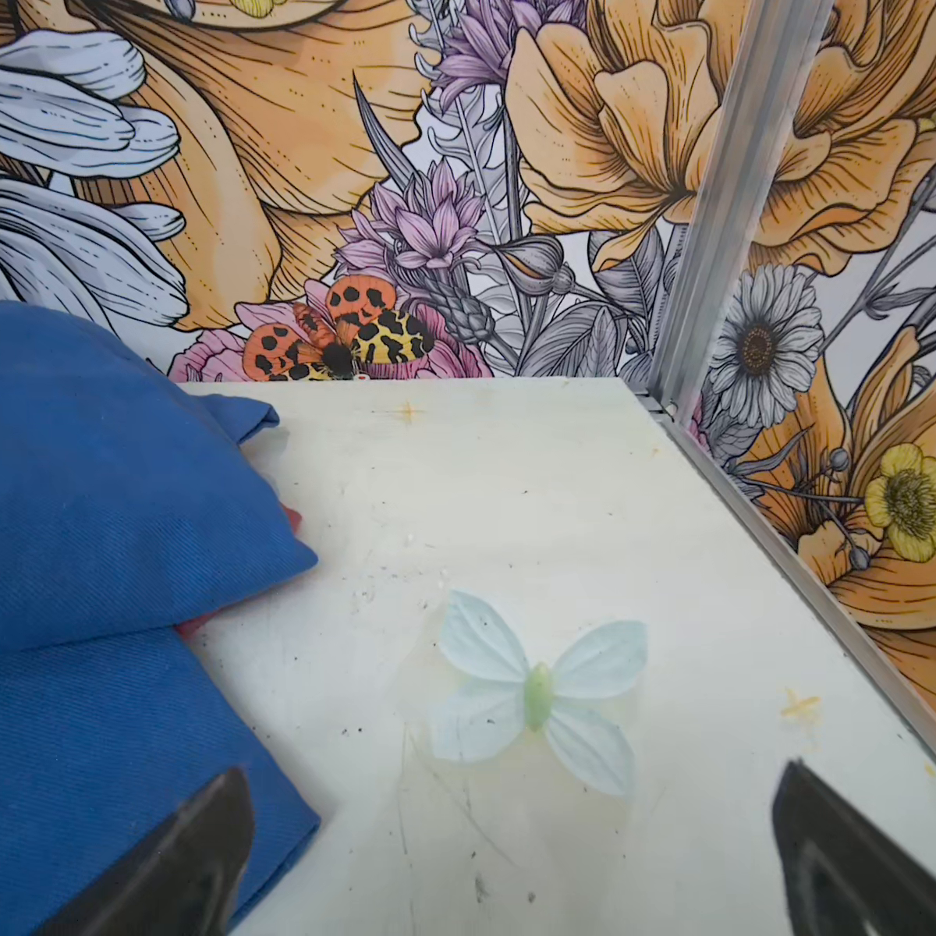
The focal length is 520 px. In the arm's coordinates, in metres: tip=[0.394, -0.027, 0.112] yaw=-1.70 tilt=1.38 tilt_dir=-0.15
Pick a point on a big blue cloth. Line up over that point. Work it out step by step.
Big blue cloth: at (24, 508)
Spot straight below the gripper: below the image
Offset right in the image ≈ -0.169 m
Offset up in the image ≈ 0.102 m
Image right, in the arm's axes = (cos(yaw), sin(yaw)) = (cos(-1.70), sin(-1.70)) = (-0.129, -0.992)
Image up, in the arm's axes = (-sin(yaw), cos(yaw)) = (0.992, -0.129)
Move = offset right × image right + offset up × image up = -0.169 × (-0.129, -0.992) + 0.102 × (0.992, -0.129) = (0.123, 0.154) m
New position = tip + move = (0.394, -0.027) + (0.123, 0.154) = (0.517, 0.127) m
Length of the move = √(0.123² + 0.154²) = 0.197 m
Lined up already (within 0.02 m)? 0.197 ≥ 0.02, so no
